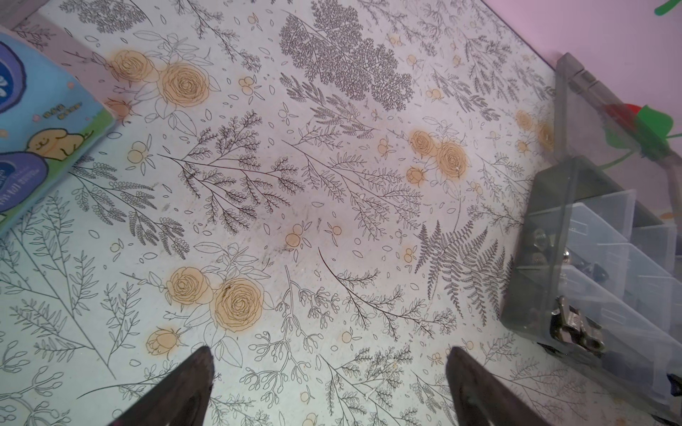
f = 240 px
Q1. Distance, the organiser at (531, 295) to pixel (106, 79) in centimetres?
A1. 42.5 centimetres.

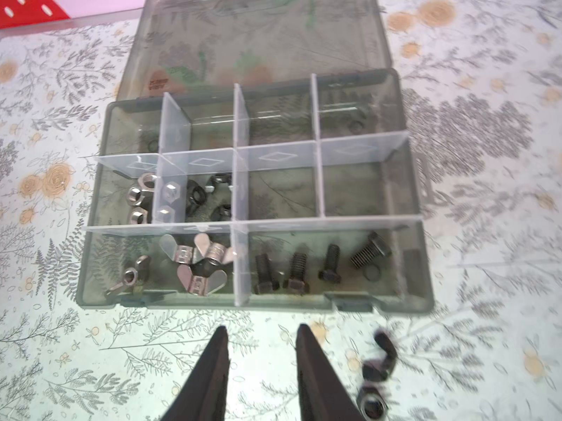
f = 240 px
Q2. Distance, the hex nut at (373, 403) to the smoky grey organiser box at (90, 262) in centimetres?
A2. 27.8 centimetres.

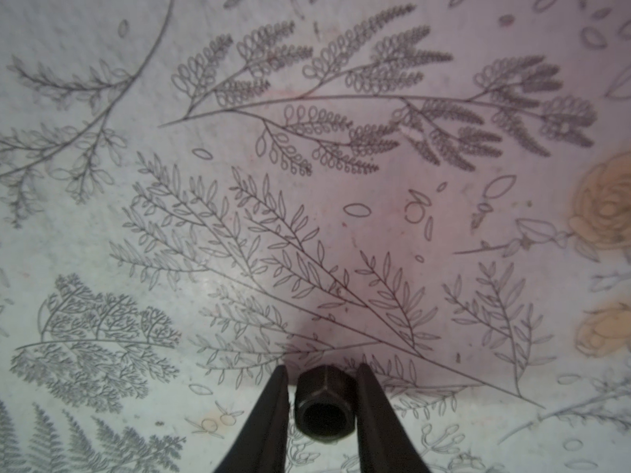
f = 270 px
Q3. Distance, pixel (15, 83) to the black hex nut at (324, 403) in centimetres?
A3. 13.0 centimetres.

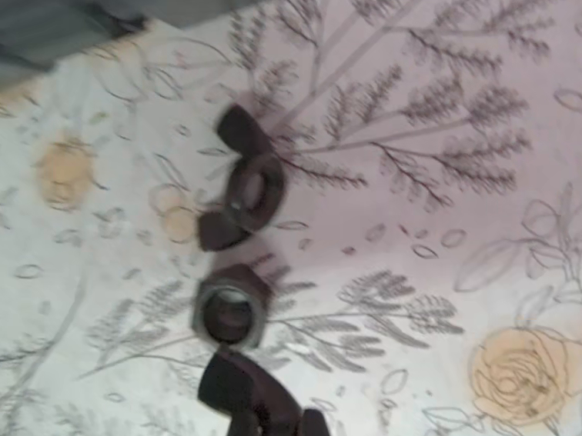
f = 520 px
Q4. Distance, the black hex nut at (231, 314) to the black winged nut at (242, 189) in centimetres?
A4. 3.6 centimetres.

